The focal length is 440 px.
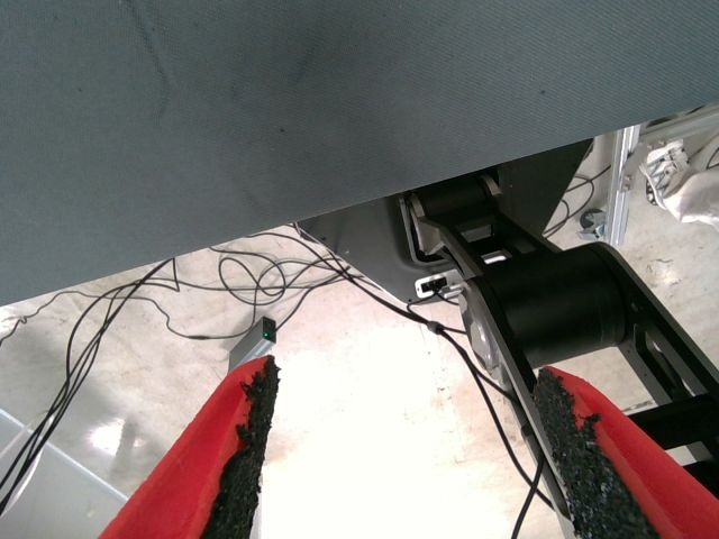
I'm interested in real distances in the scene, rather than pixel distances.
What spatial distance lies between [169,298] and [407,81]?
4.001 feet

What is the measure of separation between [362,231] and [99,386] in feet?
3.581

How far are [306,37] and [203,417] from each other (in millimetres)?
127

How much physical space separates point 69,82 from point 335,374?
1.435 metres

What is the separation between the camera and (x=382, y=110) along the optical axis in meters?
0.165

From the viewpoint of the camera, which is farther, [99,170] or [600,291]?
[600,291]

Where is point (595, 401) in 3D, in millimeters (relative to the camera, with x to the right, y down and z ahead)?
(42, 23, 79)

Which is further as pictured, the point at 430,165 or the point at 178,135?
the point at 430,165

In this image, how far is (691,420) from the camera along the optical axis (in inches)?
14.14

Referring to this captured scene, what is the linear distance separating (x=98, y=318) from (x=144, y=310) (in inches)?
4.52

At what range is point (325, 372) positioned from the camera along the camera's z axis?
1503mm

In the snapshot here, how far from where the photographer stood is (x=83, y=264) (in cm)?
18.2

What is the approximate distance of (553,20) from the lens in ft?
0.514

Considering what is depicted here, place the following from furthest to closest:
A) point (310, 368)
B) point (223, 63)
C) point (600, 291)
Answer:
1. point (310, 368)
2. point (600, 291)
3. point (223, 63)

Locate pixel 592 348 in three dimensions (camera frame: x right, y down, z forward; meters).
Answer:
(0.250, 0.083, 0.481)

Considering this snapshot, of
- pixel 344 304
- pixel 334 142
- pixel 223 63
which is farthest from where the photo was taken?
pixel 344 304

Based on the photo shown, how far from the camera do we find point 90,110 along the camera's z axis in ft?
0.483

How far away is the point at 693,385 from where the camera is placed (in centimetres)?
38.8

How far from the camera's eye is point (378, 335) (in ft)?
4.706

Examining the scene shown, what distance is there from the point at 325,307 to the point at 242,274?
0.868 ft

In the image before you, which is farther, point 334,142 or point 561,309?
point 561,309

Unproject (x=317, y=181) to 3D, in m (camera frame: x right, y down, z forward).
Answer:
(-0.020, -0.038, 0.178)

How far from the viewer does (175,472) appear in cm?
6.3
